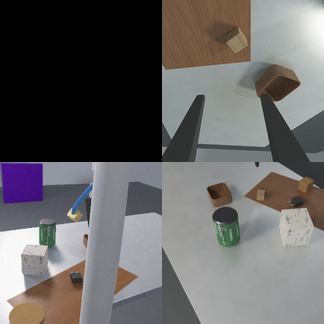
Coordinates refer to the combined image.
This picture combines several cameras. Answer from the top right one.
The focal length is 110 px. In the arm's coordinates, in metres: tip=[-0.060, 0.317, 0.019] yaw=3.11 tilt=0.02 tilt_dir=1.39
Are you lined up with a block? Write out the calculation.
Block: at (236, 40)
Going straight down, the gripper lands at: (231, 43)
Error right in the image ≈ 0.009 m
Error up in the image ≈ 0.005 m
Image right, in the arm's axes = (cos(yaw), sin(yaw)) = (cos(3.11), sin(3.11)) = (-1.000, 0.032)
Image up, in the arm's axes = (-sin(yaw), cos(yaw)) = (-0.032, -1.000)
Move = error right · image right + error up · image up = 0.009 · (-1.000, 0.032) + 0.005 · (-0.032, -1.000) = (-0.009, -0.005) m
Target = tip + move = (-0.060, 0.317) + (-0.009, -0.005) = (-0.069, 0.312) m
Length of the move = √((-0.009)² + (-0.005)²) = 0.010 m
Lined up (within 0.02 m)? 0.010 < 0.02, so yes
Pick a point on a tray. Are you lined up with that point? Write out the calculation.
Tray: at (277, 83)
Going straight down, the gripper lands at: (231, 43)
Error right in the image ≈ 0.129 m
Error up in the image ≈ -0.139 m
Image right, in the arm's axes = (cos(yaw), sin(yaw)) = (cos(3.11), sin(3.11)) = (-1.000, 0.032)
Image up, in the arm's axes = (-sin(yaw), cos(yaw)) = (-0.032, -1.000)
Move = error right · image right + error up · image up = 0.129 · (-1.000, 0.032) + (-0.139) · (-0.032, -1.000) = (-0.125, 0.143) m
Target = tip + move = (-0.060, 0.317) + (-0.125, 0.143) = (-0.185, 0.460) m
Length of the move = √((-0.125)² + 0.143²) = 0.190 m
Lined up (within 0.02 m)? 0.190 ≥ 0.02, so no
